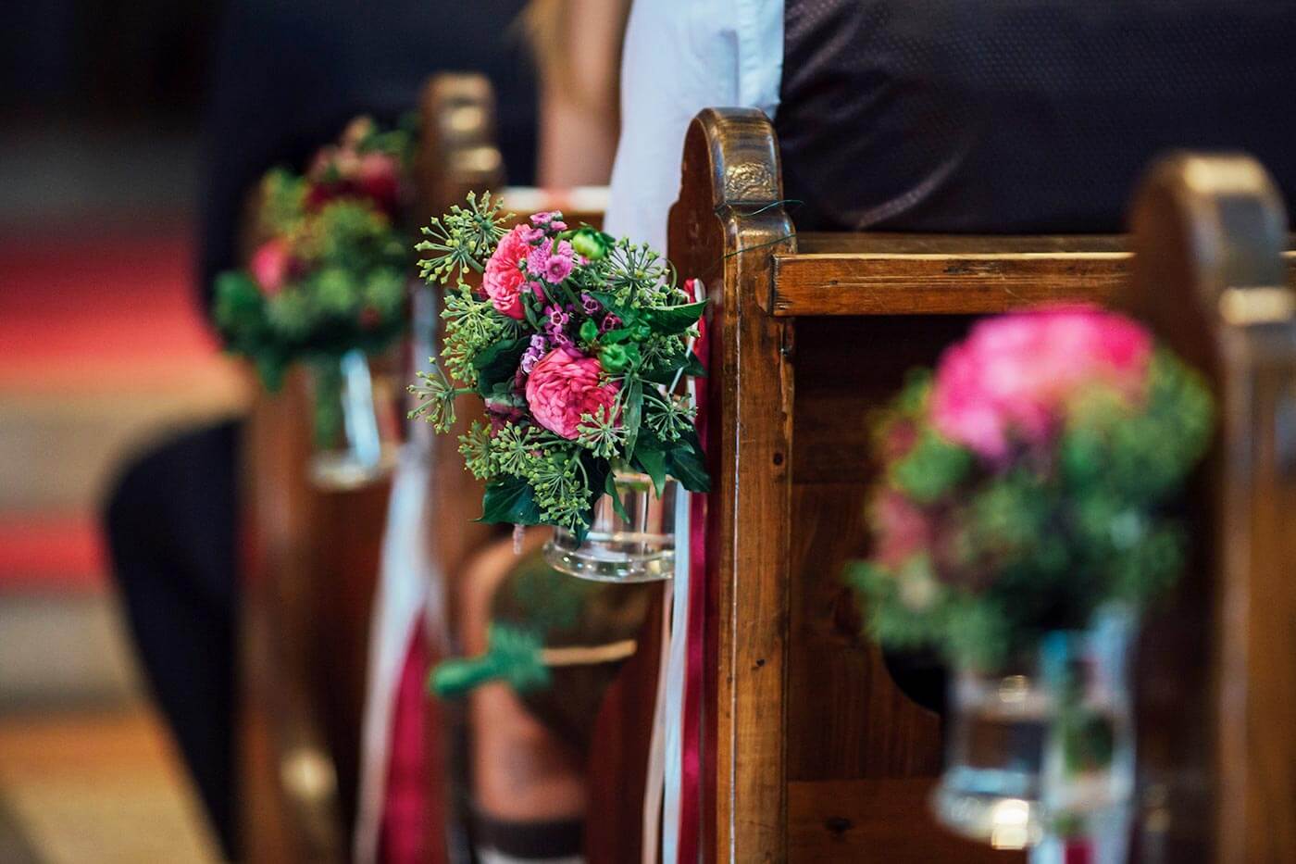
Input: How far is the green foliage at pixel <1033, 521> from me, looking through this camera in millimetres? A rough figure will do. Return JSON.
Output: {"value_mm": 1162}
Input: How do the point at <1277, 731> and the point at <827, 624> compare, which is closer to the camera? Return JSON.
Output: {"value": "point at <1277, 731>"}
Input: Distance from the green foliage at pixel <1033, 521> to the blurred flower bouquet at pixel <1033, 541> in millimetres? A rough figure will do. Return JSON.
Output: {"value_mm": 9}
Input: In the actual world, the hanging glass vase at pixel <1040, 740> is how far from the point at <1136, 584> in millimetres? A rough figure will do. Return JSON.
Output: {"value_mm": 92}
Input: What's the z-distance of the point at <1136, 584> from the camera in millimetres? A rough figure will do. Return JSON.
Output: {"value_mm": 1176}
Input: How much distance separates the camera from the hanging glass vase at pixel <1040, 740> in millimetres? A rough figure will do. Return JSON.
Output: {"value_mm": 1205}
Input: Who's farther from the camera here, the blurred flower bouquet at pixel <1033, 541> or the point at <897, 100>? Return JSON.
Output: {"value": "point at <897, 100>"}
